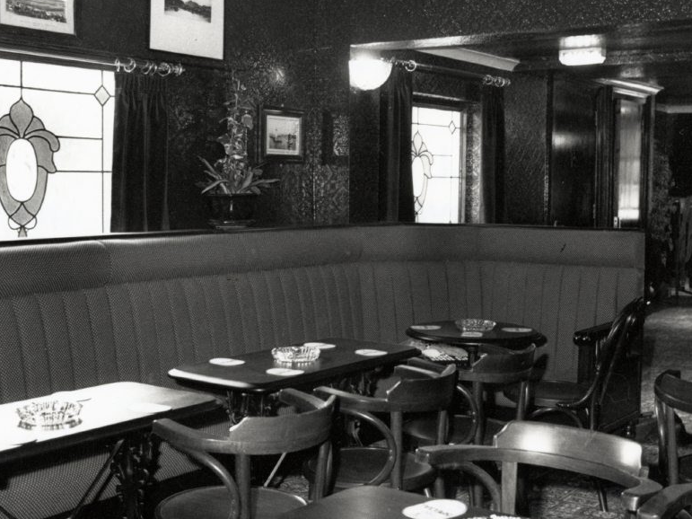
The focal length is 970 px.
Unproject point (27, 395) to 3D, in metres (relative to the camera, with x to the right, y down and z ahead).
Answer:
(-1.39, 0.59, 4.32)

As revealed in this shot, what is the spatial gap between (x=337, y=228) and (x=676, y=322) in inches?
254

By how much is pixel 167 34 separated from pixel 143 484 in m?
3.27

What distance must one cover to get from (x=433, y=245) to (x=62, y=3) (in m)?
2.93

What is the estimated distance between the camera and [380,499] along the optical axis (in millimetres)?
2317

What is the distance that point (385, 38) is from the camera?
22.0 feet

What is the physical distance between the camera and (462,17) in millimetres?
6294

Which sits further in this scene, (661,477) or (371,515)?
(661,477)

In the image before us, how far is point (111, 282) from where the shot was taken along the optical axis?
15.8 ft

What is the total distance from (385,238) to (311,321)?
933mm

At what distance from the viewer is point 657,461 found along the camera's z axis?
17.8 ft

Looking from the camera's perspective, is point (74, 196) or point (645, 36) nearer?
point (74, 196)

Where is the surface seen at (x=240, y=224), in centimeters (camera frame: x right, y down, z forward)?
(-65, -22, 604)

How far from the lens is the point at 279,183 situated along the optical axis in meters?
6.78

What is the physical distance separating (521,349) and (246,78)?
8.35 ft

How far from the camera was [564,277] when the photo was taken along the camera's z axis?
639cm

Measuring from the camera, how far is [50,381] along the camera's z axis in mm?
4433

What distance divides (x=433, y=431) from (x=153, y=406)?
57.9 inches

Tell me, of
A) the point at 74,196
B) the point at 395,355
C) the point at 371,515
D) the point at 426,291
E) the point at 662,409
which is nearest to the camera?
the point at 371,515

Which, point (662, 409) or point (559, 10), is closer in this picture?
point (662, 409)

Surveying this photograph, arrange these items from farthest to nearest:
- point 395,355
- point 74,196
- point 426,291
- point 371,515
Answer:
point 426,291 > point 74,196 > point 395,355 > point 371,515

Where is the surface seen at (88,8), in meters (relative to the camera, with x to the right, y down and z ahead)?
(-1.44, -1.40, 5.42)

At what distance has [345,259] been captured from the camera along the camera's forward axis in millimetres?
6339
